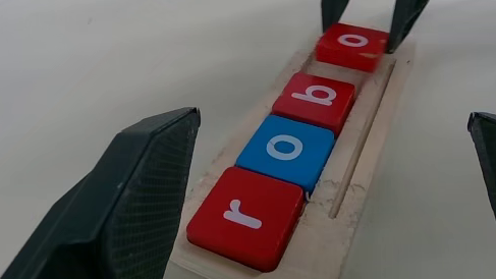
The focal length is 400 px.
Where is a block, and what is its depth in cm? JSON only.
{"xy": [244, 220], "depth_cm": 12.5}
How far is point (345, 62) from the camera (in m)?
0.20
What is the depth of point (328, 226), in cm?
12.9
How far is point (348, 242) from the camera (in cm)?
12.5
